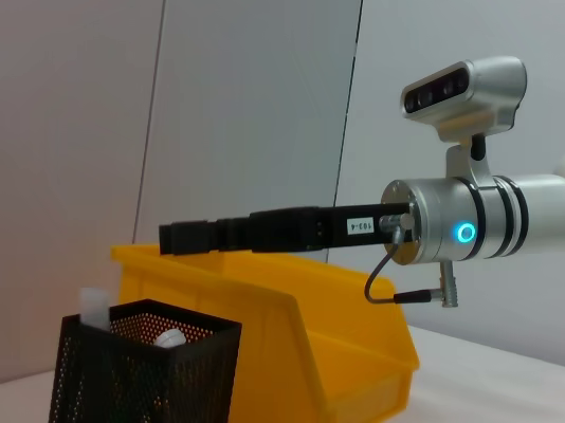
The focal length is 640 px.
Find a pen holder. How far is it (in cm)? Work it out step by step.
Position in the image: (138, 371)
Edges: (56, 361), (236, 361)
Size in pixels = 236 − 56 = 180 px
Actual size ≈ 9.7 cm
Depth = focal length × actual size ÷ size in pixels = 640 × 9.7 ÷ 180 = 34.5 cm
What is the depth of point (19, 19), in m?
0.50
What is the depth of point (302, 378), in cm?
41.7
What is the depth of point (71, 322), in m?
0.34
